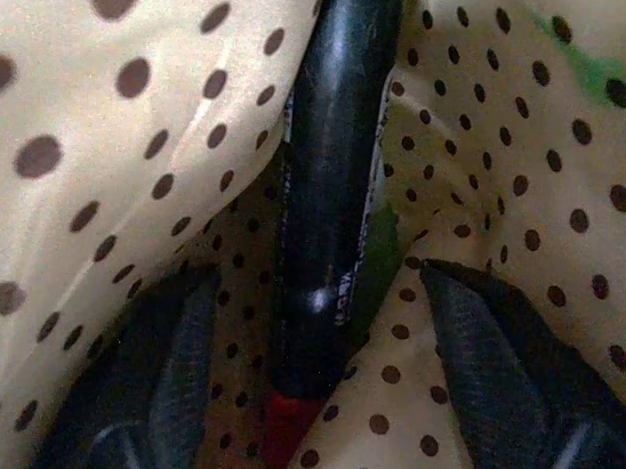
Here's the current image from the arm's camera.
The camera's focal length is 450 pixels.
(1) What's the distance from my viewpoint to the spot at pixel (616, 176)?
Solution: Approximately 7.0 centimeters
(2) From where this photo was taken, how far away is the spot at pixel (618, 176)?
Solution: Approximately 7.0 centimeters
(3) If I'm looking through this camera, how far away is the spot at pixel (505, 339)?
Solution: Approximately 7.2 centimeters
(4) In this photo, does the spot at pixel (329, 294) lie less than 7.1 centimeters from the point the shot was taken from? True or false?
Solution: False
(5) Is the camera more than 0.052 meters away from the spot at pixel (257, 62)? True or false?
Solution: True
